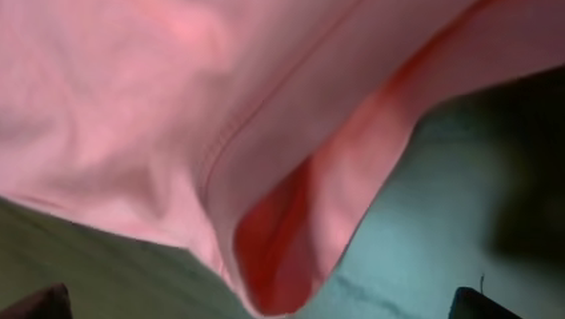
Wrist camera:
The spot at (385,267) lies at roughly 12 cm from the camera.
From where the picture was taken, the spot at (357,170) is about 11 cm away.
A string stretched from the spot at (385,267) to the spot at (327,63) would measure 6 cm.
